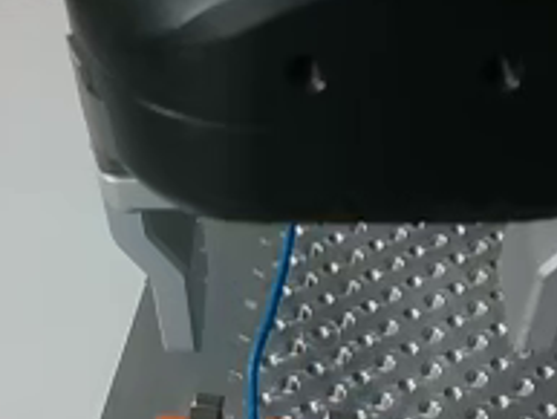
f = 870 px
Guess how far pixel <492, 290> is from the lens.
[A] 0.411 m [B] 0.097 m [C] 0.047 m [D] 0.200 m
A
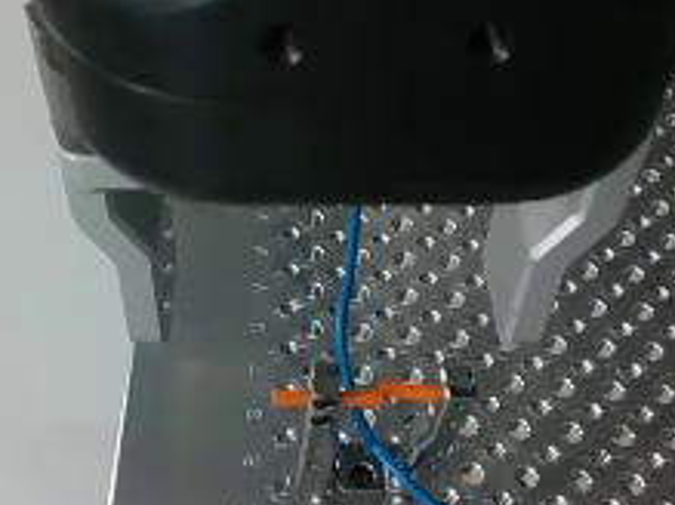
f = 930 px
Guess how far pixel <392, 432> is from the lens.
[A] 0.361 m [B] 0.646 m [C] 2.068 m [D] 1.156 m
A
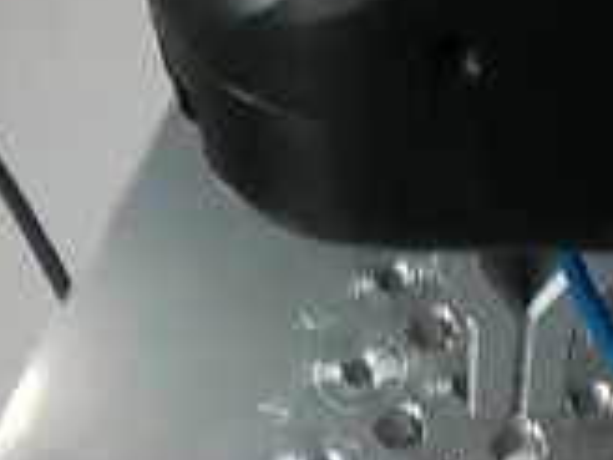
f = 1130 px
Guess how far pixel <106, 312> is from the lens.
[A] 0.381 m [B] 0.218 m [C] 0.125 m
B
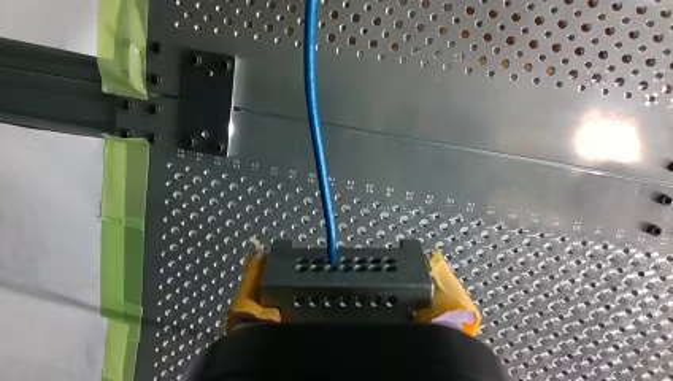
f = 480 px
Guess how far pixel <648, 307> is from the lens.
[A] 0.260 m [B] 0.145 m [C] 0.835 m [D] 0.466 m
D
